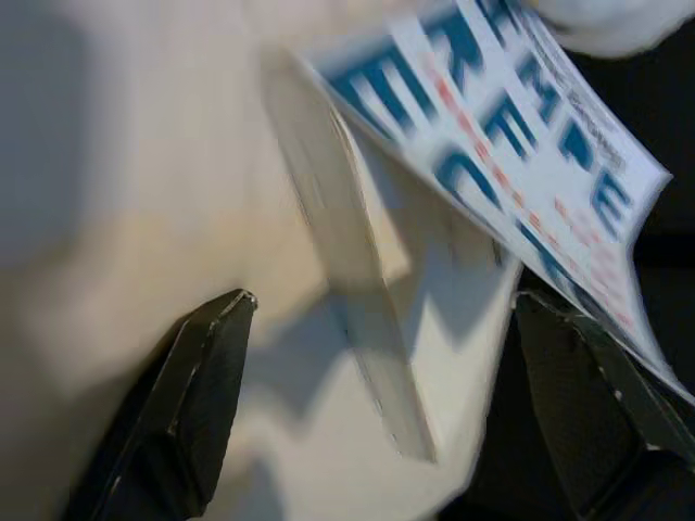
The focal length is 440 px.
please estimate depth for the spot at [288, 303]
[cm] Approx. 11.8 cm
please estimate depth for the spot at [212, 122]
[cm] Approx. 9.6 cm
please estimate depth for the spot at [373, 253]
[cm] Approx. 11.3 cm
please estimate depth for the spot at [152, 390]
[cm] Approx. 7.0 cm
please estimate depth for the spot at [193, 361]
[cm] Approx. 7.4 cm
please estimate depth for the spot at [117, 432]
[cm] Approx. 6.3 cm
distance camera the spot at [268, 163]
[cm] Approx. 11.0 cm
Distance from the spot at [373, 253] to the spot at [212, 122]? [cm] Approx. 4.8 cm
